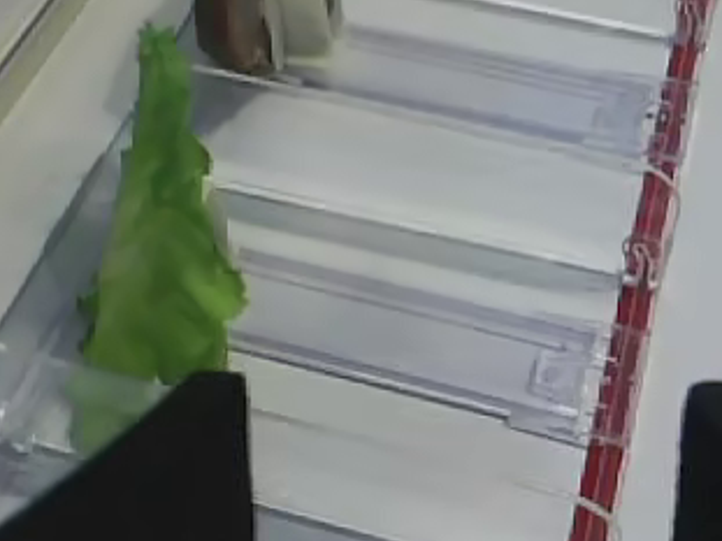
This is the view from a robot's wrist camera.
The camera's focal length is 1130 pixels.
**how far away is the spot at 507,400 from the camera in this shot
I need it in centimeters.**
34.1 cm

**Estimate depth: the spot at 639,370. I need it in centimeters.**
34.6 cm

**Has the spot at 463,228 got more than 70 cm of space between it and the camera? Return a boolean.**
false

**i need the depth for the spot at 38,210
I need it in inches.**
15.4 in

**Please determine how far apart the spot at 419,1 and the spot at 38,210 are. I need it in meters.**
0.164 m

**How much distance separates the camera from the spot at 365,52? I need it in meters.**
0.428 m

